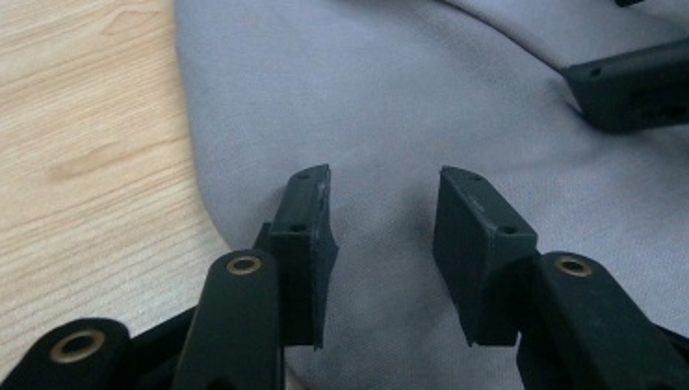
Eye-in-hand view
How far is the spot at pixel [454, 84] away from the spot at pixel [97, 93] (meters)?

approximately 0.121 meters

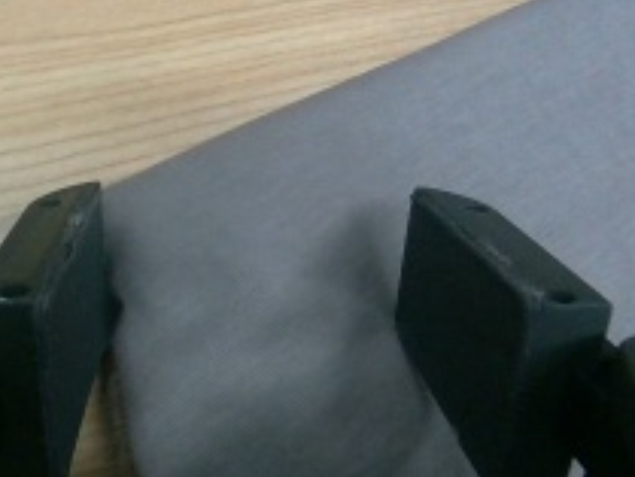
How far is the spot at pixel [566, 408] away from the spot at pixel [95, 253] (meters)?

approximately 0.058 meters

